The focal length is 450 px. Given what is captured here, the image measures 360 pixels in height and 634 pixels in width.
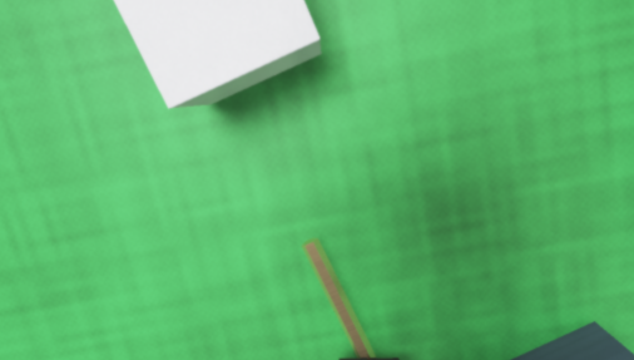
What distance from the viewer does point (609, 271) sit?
0.138 m

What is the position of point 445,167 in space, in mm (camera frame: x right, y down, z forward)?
(38, -4, 133)

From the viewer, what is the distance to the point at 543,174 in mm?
133

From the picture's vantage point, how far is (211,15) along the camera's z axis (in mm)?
93

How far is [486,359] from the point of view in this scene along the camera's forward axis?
14.4 centimetres

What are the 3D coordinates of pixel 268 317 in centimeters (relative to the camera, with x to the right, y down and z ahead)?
(-1.5, 4.4, 14.2)

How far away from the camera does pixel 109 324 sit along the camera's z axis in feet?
0.472

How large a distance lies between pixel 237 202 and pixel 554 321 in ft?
0.348

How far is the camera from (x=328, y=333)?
14.3cm

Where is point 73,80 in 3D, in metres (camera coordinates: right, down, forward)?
(-0.068, -0.028, 0.130)

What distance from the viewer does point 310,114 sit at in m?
0.131

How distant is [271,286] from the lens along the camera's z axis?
140 millimetres

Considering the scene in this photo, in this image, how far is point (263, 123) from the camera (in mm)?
131
